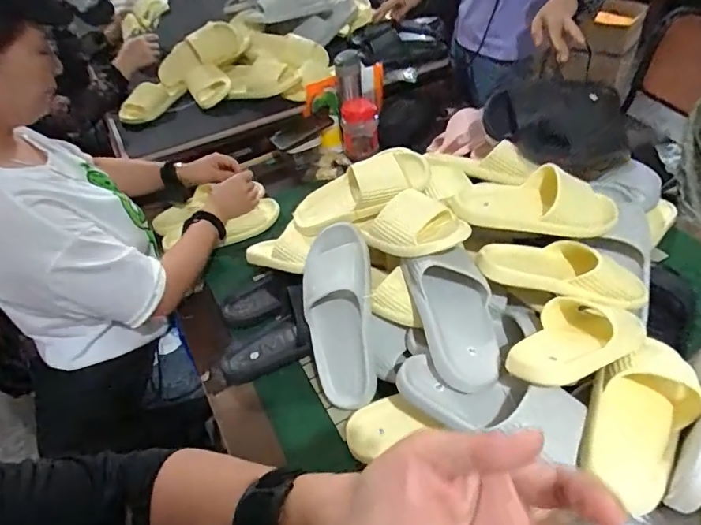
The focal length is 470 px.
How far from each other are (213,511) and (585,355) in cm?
44.6

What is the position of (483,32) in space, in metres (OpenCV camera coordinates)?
(0.351, -0.608, 1.246)

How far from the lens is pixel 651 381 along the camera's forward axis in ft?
1.842

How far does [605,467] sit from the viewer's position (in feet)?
2.095

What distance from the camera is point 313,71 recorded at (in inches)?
47.69

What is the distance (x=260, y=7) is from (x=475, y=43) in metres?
0.628

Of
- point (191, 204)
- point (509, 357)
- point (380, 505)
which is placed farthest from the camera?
point (191, 204)

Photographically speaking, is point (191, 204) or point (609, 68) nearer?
point (191, 204)

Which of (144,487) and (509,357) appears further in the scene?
(509,357)

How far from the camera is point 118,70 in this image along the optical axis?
1268 mm

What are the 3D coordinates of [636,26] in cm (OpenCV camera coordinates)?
(132.4, -109.4, 218.4)

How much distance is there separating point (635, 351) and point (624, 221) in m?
0.275

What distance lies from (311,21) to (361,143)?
41.5 centimetres

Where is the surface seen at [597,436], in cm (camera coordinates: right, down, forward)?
(33.8, 23.8, 64.5)

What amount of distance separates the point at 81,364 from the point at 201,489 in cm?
70.3

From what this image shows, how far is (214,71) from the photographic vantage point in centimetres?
116.7

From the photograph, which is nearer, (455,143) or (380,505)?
(380,505)

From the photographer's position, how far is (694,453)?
1.596 ft

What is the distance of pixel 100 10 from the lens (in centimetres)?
68.1

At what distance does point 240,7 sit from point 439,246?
1138mm

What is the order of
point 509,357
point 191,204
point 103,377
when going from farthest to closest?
point 191,204, point 103,377, point 509,357

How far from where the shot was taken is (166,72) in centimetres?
122.1

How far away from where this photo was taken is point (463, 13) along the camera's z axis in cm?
127.1
